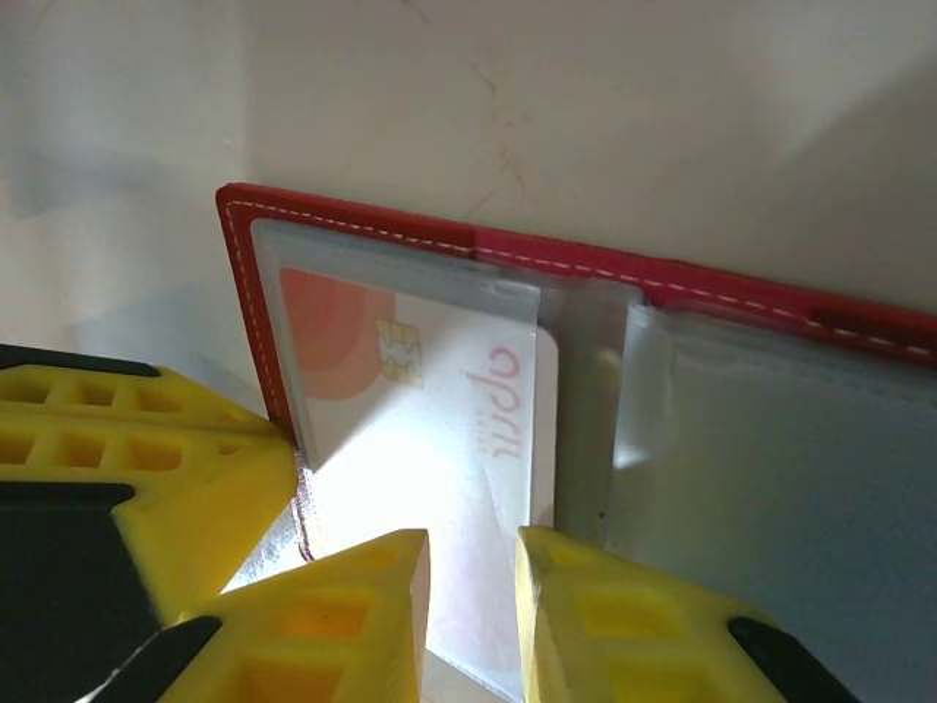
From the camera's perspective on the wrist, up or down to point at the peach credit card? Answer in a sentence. For the jaws to point directly at the peach credit card, the camera frame direction is up.
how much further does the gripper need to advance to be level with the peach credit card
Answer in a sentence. Measured along the approach axis, the fingertips are short of the peach credit card by 1.1 centimeters.
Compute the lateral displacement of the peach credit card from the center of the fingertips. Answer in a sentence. The lateral shift required before the jaws line up with the peach credit card is 0.7 centimeters left.
